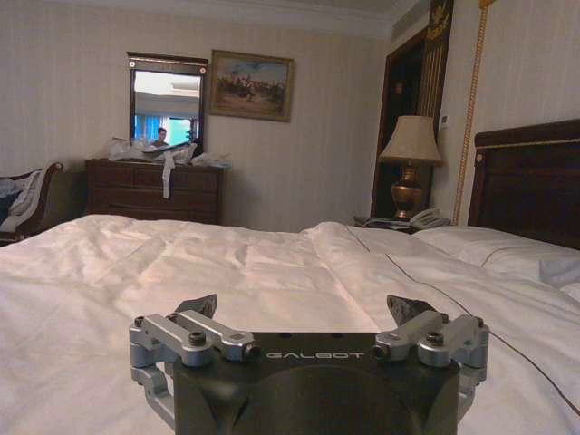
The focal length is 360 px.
**i need the depth for the point at (x=449, y=43)
[A] 6.05 meters [B] 9.45 meters [C] 2.49 meters [D] 3.88 meters**
[C] 2.49 meters

**i need the depth for the point at (x=546, y=162)
[A] 1.08 meters [B] 3.29 meters [C] 2.27 meters [D] 1.57 meters**
[D] 1.57 meters

**i need the depth for the point at (x=488, y=206)
[A] 3.88 meters [B] 7.73 meters [C] 1.95 meters**
[C] 1.95 meters

**i need the depth for the point at (x=298, y=222)
[A] 3.85 meters [B] 6.94 meters**
[A] 3.85 meters

**i need the depth for the point at (x=461, y=217)
[A] 2.26 meters [B] 3.37 meters [C] 1.52 meters [D] 1.02 meters**
[A] 2.26 meters

**i need the depth for the point at (x=231, y=118)
[A] 3.59 meters [B] 1.39 meters [C] 5.77 meters [D] 2.24 meters**
[A] 3.59 meters

**How far do you reckon the point at (x=488, y=206) is from the point at (x=298, y=222)?
[A] 1.37 meters [B] 2.14 meters [C] 0.87 meters**
[B] 2.14 meters

